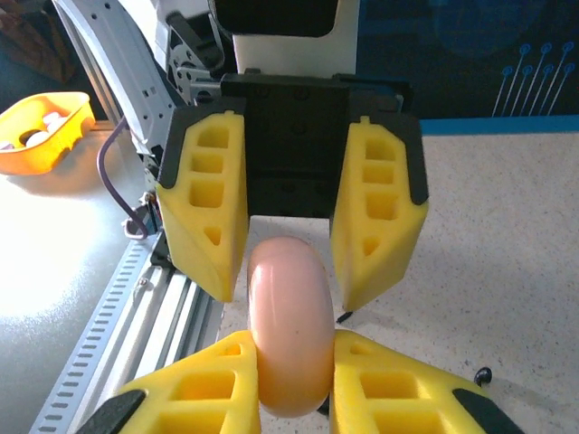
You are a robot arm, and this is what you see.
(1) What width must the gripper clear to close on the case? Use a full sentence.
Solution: Side to side, the width of the case is about 2.0 cm.
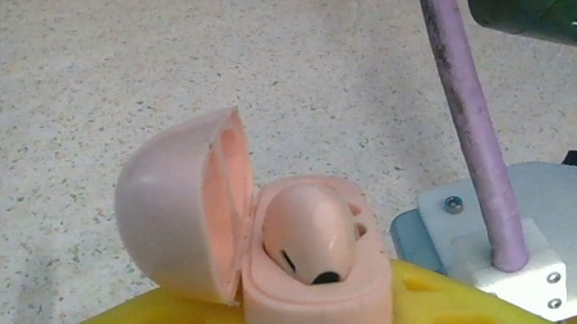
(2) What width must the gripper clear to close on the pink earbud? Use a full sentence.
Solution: Side to side, the width of the pink earbud is about 1.3 cm.
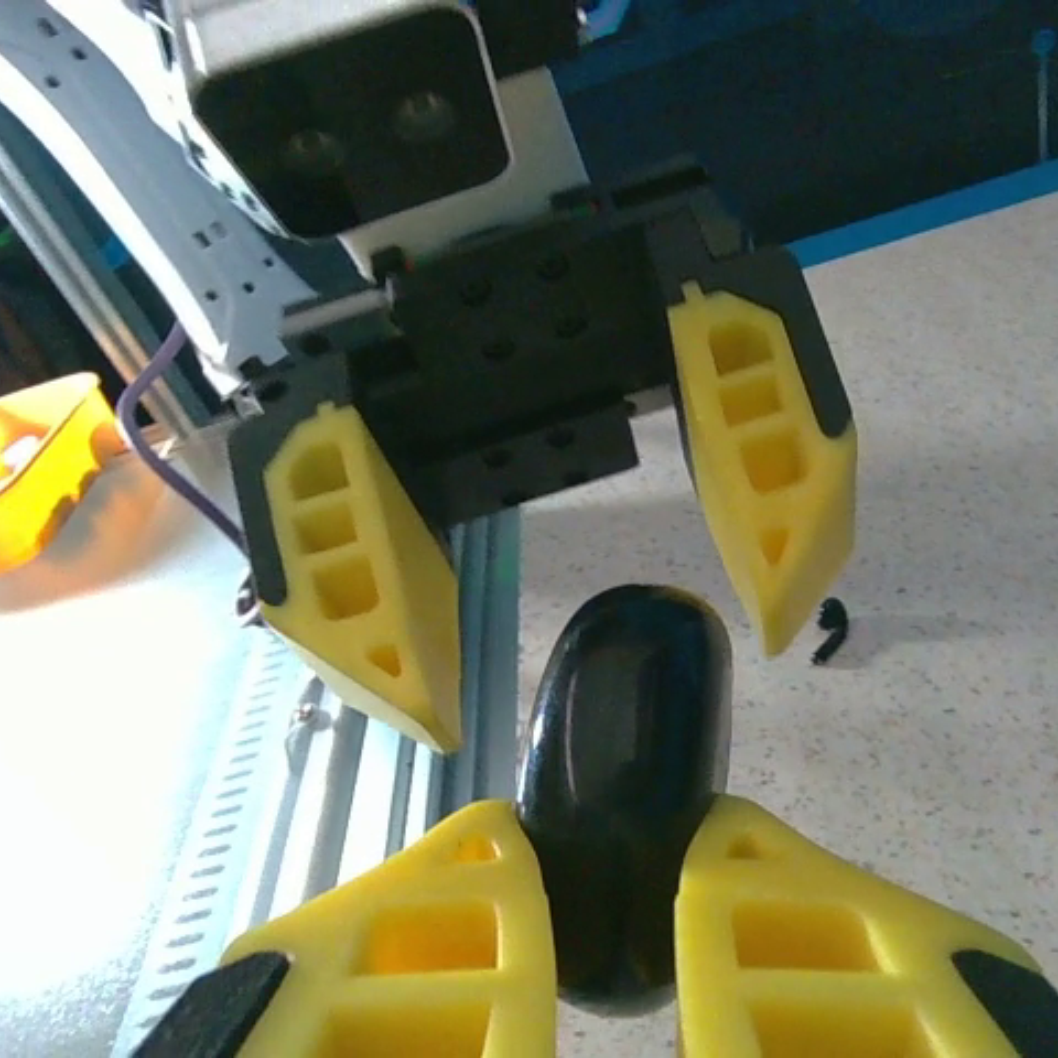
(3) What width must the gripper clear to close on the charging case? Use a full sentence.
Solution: Side to side, the width of the charging case is about 1.9 cm.
